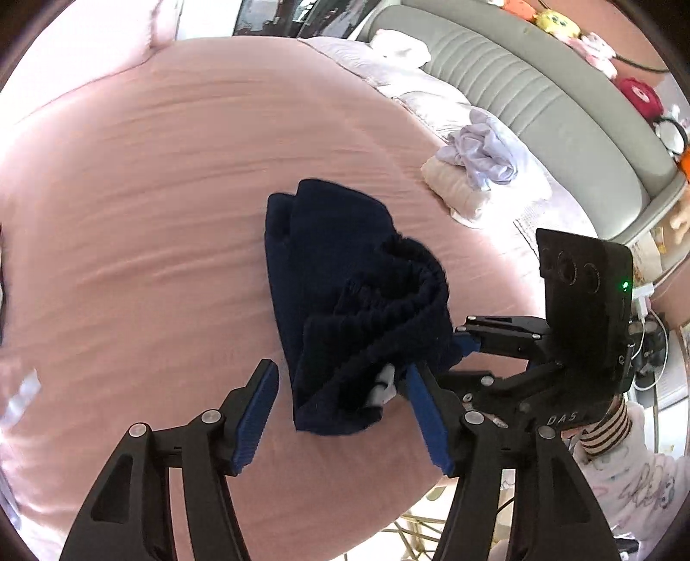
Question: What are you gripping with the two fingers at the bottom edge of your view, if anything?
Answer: Nothing

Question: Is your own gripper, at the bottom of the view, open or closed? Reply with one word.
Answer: Open

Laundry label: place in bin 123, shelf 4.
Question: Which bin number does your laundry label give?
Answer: The label gives bin 123.

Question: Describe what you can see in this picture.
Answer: A dark navy cloth lies bunched on a pink-covered bed with a grey padded headboard and plush toys behind it, while a second black gripper reaches in from the right.

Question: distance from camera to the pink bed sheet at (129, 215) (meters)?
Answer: Approximately 0.175 metres

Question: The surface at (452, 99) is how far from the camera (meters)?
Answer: Approximately 0.581 metres

